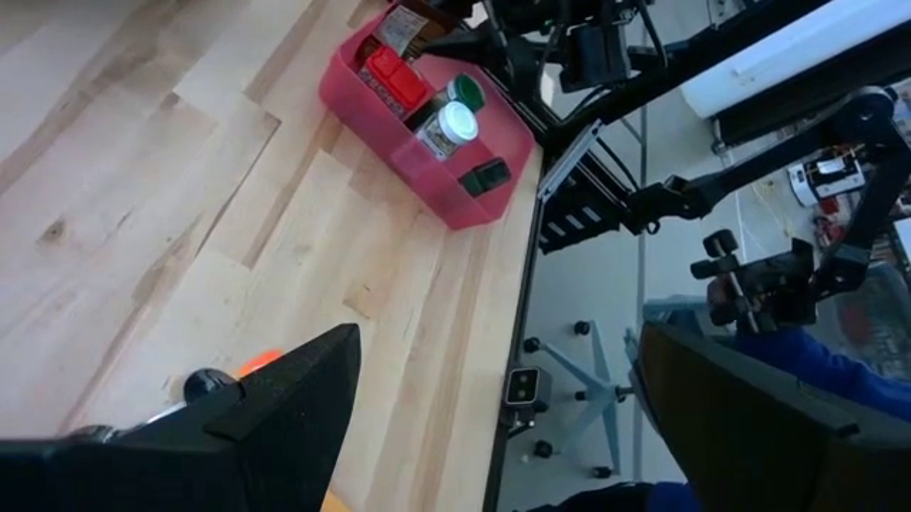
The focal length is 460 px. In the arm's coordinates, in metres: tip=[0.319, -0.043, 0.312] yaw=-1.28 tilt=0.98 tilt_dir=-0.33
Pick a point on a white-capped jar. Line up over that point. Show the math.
White-capped jar: pixel (447, 132)
Spot straight below the gripper: (186, 414)
Gap right in the picture ≈ 0.167 m
Gap up in the picture ≈ 0.280 m
Picture right, in the arm's axes = (cos(yaw), sin(yaw)) = (cos(-1.28), sin(-1.28)) = (0.287, -0.958)
Picture up, in the arm's axes = (-sin(yaw), cos(yaw)) = (0.958, 0.287)
Move = gap right × picture right + gap up × picture up = 0.167 × (0.287, -0.958) + 0.280 × (0.958, 0.287) = (0.316, -0.080) m
Target = tip + move = (0.319, -0.043) + (0.316, -0.080) = (0.635, -0.123) m
Length of the move = √(0.316² + (-0.080)²) = 0.326 m
Lined up to begin with (within 0.02 m)? 0.326 ≥ 0.02, so no
